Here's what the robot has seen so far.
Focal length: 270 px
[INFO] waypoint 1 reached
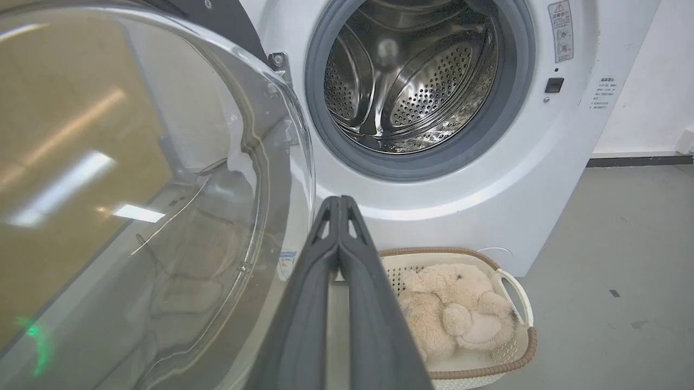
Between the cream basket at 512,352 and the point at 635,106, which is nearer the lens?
cream basket at 512,352
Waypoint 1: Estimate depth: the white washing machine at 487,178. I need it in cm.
48.9
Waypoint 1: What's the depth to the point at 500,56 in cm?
38.8
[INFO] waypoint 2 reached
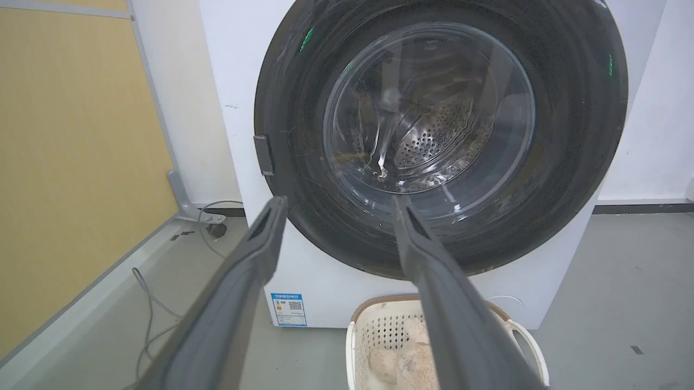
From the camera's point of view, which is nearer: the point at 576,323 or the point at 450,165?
point at 450,165
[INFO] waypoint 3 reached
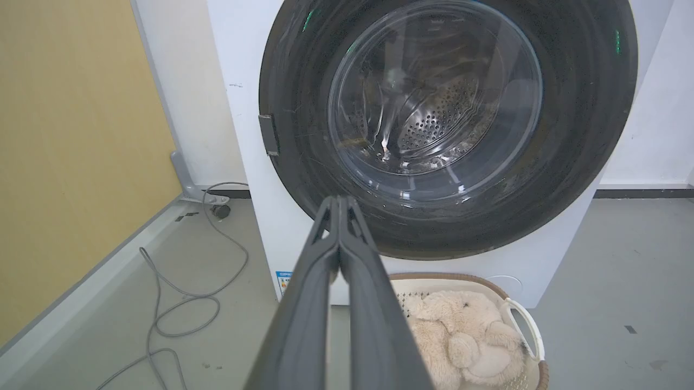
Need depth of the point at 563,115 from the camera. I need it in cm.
35.4
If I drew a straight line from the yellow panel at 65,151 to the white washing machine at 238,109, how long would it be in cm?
60.9
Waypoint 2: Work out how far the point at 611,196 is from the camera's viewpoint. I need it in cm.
98.4
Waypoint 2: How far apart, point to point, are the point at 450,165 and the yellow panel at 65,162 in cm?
94.0
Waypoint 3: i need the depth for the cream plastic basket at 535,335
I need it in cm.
41.3
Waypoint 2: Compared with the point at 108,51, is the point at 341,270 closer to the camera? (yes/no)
Yes.
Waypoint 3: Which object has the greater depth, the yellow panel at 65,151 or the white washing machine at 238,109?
yellow panel
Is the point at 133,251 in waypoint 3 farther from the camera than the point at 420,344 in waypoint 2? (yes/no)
Yes.
